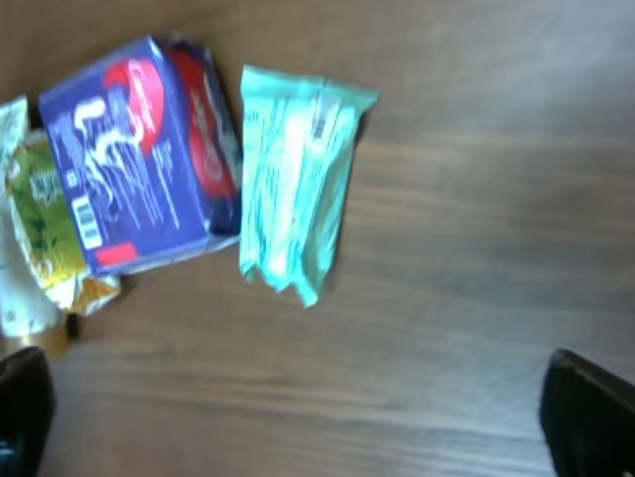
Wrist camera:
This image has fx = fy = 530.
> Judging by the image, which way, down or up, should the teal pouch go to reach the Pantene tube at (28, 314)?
down
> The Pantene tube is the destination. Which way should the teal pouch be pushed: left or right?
left
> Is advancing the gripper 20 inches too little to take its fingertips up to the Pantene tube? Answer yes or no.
No.
